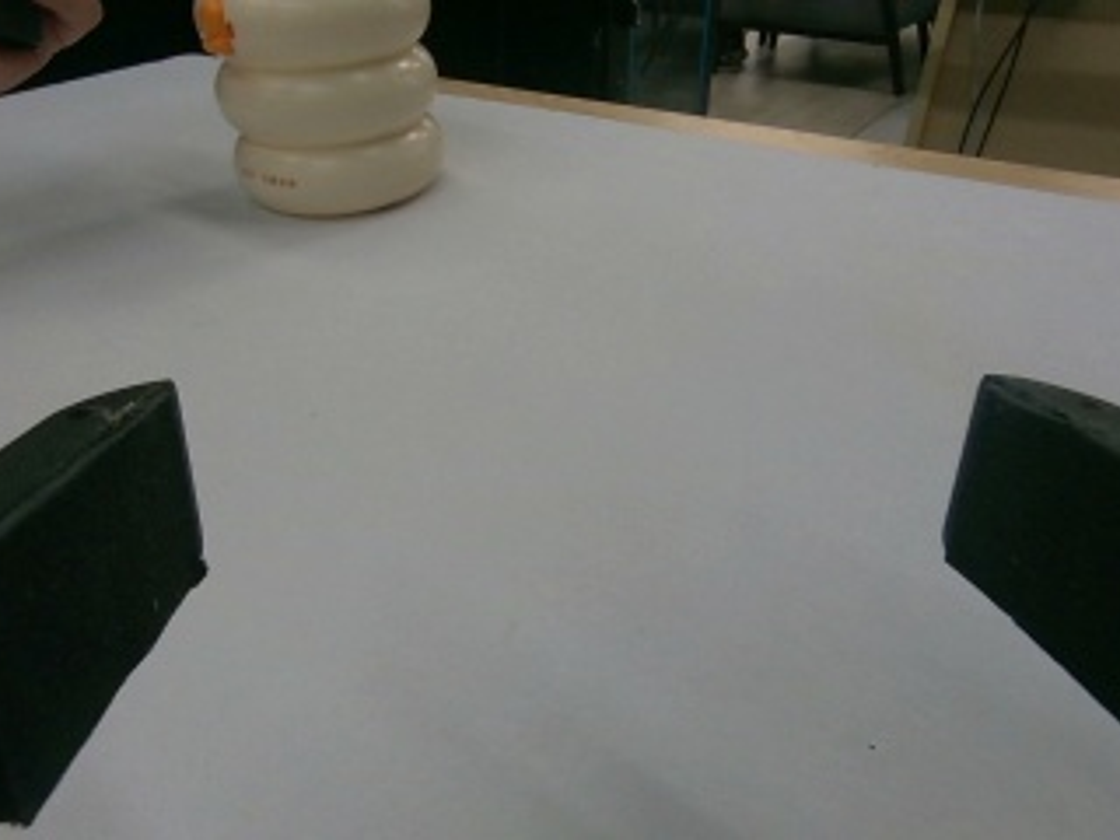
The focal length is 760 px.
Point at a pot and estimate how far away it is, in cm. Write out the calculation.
Pixel: (323, 106)
Endpoints: (222, 108), (432, 108)
Size in pixels = 432 - 222 = 210 px
Real size: about 9.3 cm
Distance = focal length * real size / size in pixels = 760 * 9.3 / 210 = 33.7 cm
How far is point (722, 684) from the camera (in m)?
0.15
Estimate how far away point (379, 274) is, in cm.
31.1
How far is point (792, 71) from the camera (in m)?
3.38
